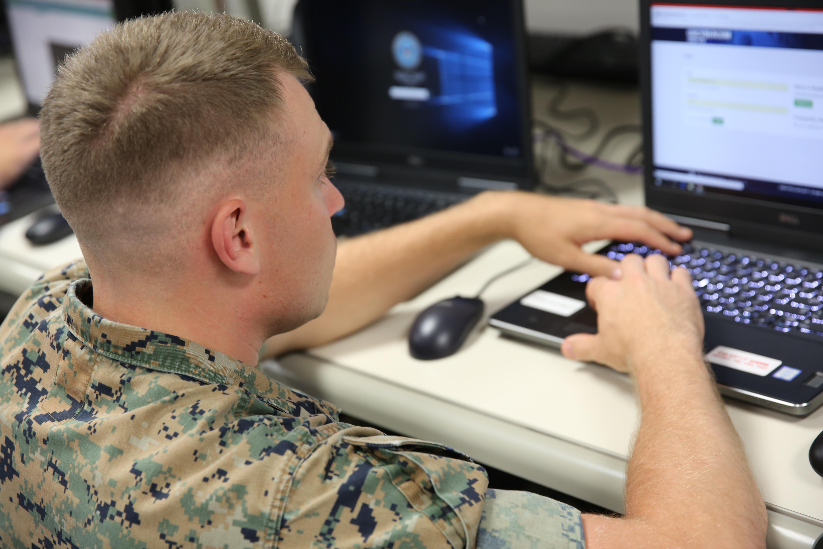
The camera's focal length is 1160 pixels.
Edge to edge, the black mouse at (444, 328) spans 2.1 in.
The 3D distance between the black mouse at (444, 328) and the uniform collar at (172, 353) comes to 13.9 in.
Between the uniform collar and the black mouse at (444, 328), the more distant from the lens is the black mouse.
